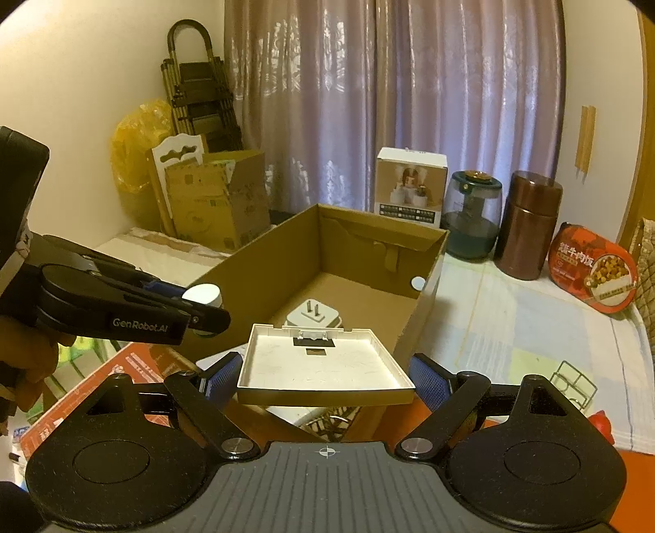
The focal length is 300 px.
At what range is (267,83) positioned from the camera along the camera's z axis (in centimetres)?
149.8

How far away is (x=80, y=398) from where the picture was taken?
0.997ft

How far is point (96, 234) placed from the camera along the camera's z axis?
4.117 ft

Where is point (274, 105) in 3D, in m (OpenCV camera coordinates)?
(-0.301, -1.030, 1.559)

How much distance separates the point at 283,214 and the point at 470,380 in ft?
6.06

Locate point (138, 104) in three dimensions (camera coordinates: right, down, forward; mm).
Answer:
(-1008, -963, 1223)

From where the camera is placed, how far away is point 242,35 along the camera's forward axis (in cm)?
139.4

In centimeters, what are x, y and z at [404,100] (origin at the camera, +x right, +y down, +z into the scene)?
(36.7, -85.6, 122.3)

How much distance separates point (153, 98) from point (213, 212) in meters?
0.90

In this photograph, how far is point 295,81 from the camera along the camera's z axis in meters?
1.42

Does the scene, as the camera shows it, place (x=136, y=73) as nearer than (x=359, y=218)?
No

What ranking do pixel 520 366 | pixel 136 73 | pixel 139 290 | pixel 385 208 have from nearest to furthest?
pixel 139 290, pixel 520 366, pixel 385 208, pixel 136 73

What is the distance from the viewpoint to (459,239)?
0.56 m

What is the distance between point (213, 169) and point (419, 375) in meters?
1.19

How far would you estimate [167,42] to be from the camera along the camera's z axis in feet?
3.91

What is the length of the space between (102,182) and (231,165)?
2.581 ft

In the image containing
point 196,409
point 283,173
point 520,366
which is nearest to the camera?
point 196,409

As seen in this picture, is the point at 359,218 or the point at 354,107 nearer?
the point at 359,218

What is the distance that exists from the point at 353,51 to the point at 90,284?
160.2cm

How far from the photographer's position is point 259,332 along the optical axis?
0.561 feet

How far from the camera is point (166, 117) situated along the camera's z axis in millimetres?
1249

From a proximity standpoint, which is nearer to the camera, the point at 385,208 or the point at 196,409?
the point at 196,409

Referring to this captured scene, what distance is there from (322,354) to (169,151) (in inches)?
58.44
